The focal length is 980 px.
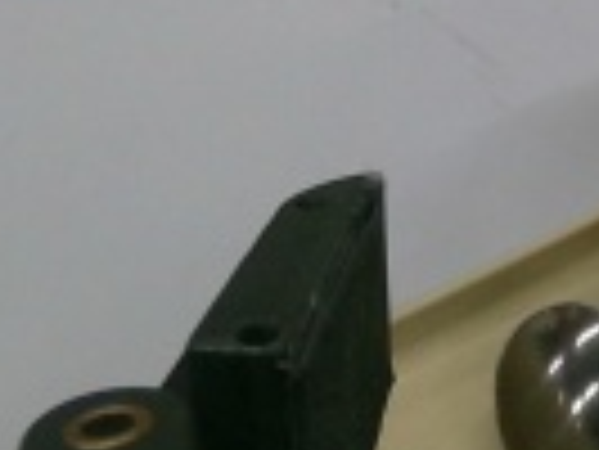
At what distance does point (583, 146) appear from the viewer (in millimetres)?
259

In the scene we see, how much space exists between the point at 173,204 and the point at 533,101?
0.10 meters

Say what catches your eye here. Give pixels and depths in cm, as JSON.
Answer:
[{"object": "spoon", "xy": [596, 443], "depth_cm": 18.6}]

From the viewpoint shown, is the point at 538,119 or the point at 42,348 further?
the point at 538,119

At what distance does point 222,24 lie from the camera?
0.32 metres

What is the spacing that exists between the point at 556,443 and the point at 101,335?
113 mm

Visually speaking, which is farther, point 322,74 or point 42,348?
point 322,74

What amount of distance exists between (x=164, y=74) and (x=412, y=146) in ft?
0.27

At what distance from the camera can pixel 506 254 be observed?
24.1 cm

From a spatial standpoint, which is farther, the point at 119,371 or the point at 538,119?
the point at 538,119

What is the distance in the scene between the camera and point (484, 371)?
21.8cm

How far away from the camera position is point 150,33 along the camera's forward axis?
31.9cm

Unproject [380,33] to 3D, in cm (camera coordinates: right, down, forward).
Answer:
(2.6, -5.9, 30.3)

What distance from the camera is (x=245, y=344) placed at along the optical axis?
2.93 inches

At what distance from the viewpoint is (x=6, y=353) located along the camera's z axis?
0.25 meters

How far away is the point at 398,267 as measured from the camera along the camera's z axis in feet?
0.80

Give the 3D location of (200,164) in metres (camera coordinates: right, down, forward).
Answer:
(-0.025, -0.017, 0.278)

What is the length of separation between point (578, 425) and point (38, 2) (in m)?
0.23
